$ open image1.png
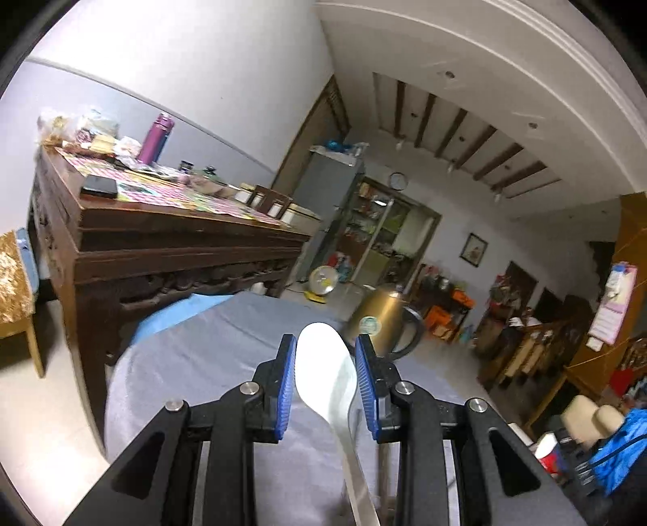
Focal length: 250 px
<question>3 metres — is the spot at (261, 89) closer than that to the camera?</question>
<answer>yes</answer>
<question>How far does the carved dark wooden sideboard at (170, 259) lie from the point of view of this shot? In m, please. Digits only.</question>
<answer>0.400</answer>
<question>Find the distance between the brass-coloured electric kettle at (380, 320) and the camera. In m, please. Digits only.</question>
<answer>0.638</answer>
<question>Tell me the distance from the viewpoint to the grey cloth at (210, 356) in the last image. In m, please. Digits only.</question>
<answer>0.384</answer>
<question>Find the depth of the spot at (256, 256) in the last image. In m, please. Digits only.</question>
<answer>0.741</answer>
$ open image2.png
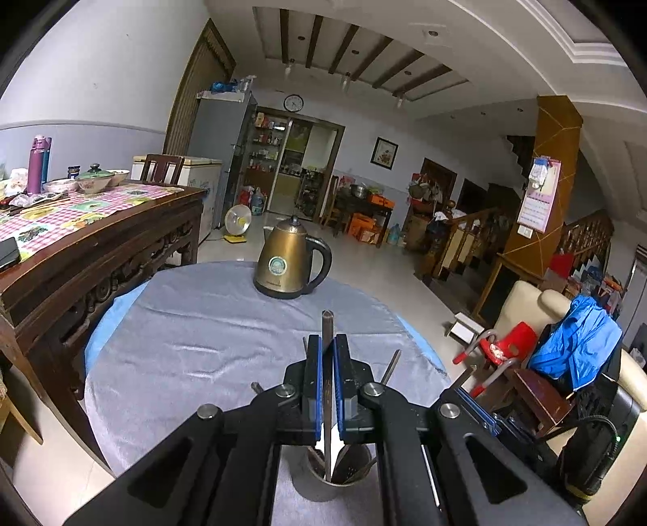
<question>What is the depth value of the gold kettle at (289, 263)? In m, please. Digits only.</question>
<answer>0.700</answer>
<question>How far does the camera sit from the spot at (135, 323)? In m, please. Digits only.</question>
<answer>0.429</answer>
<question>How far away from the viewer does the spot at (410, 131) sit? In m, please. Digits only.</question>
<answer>4.273</answer>
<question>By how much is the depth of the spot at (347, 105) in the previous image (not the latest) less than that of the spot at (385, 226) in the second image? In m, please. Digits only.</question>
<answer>1.252</answer>
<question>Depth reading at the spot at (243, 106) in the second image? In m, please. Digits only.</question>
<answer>2.354</answer>
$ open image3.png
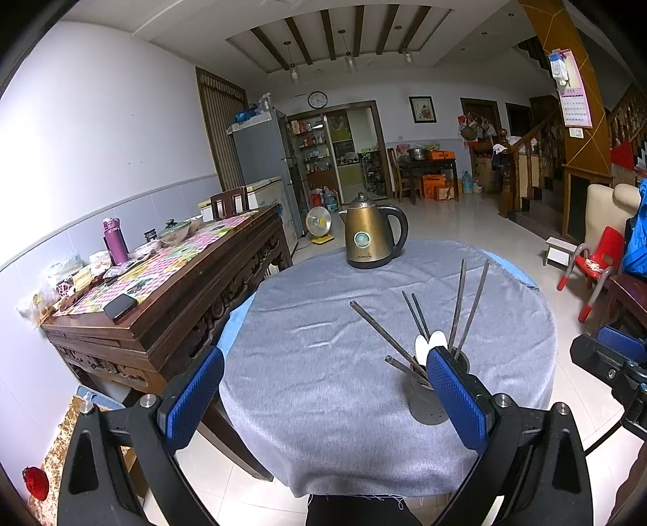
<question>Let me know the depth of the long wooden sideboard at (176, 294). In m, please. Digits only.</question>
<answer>0.481</answer>
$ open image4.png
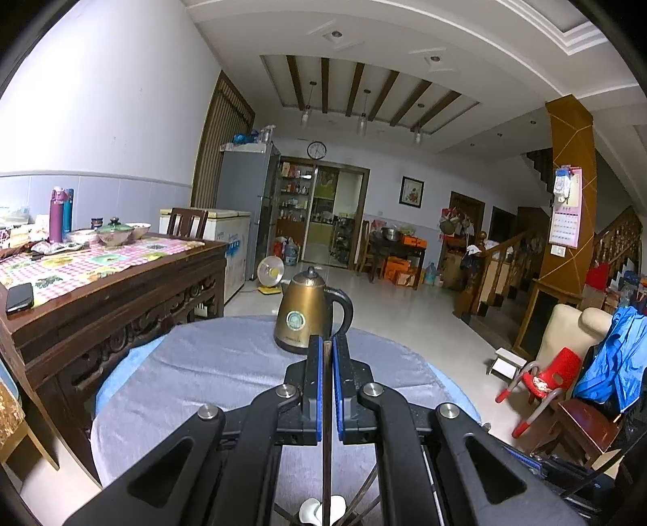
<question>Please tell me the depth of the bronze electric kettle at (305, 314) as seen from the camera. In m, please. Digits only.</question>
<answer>0.665</answer>
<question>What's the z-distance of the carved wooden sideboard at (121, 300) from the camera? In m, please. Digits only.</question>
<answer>0.439</answer>
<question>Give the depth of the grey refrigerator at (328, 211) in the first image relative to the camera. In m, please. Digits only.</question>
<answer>3.072</answer>
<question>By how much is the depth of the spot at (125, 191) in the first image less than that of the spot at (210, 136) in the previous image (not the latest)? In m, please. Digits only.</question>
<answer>2.010</answer>
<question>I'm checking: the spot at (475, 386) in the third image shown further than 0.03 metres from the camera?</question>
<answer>yes</answer>
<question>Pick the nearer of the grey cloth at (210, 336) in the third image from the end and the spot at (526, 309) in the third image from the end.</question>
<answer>grey cloth at (210, 336) in the third image from the end</answer>
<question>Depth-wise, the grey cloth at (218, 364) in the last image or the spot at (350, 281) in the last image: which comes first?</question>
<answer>grey cloth at (218, 364) in the last image</answer>
